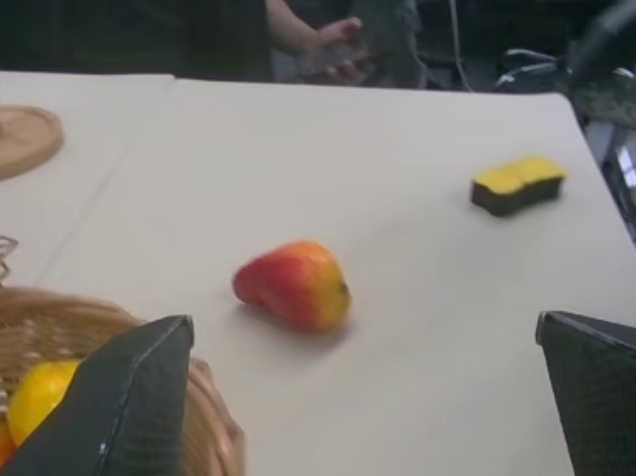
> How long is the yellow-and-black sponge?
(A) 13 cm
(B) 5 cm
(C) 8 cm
(C) 8 cm
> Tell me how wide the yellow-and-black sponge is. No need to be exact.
4 cm
